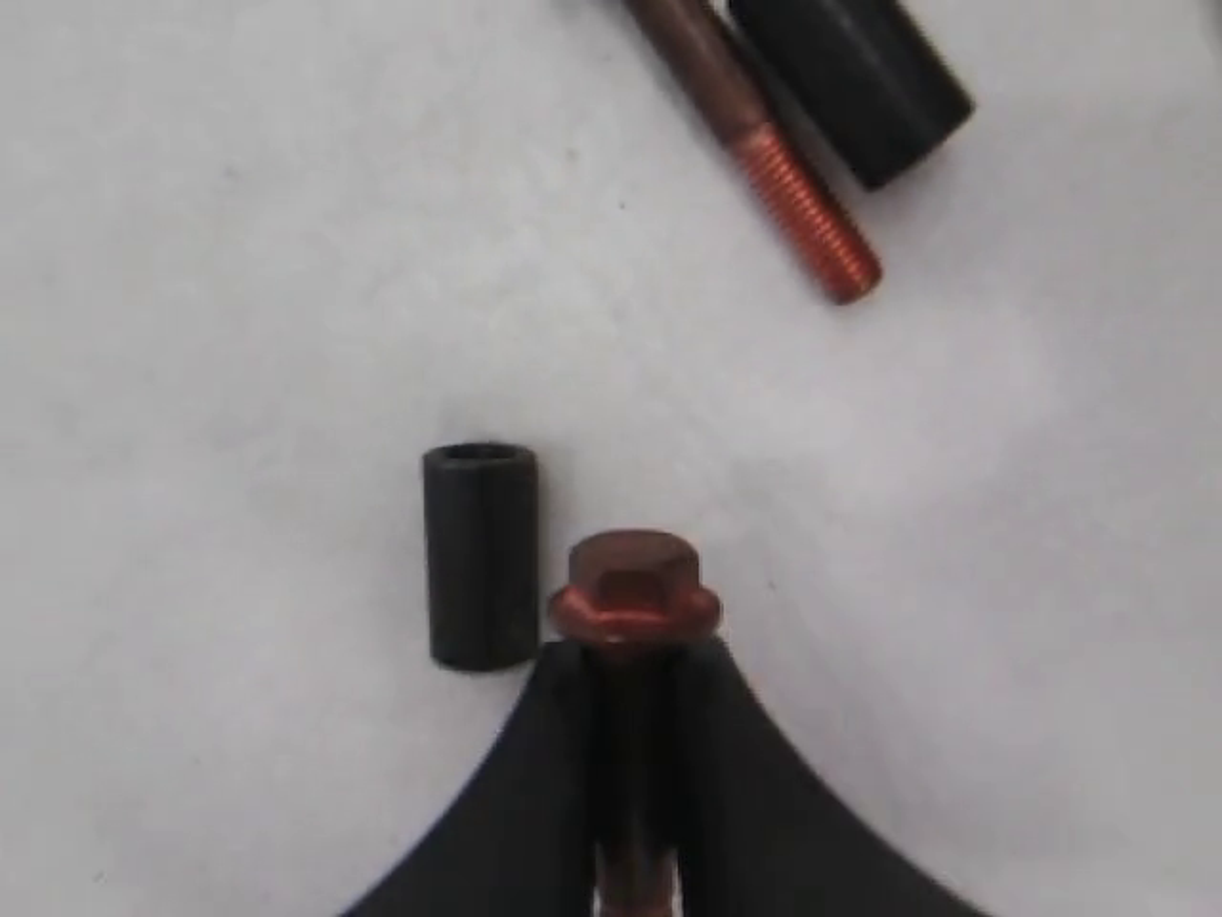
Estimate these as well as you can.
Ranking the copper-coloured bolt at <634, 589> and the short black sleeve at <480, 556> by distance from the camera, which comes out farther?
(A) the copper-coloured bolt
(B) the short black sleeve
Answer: B
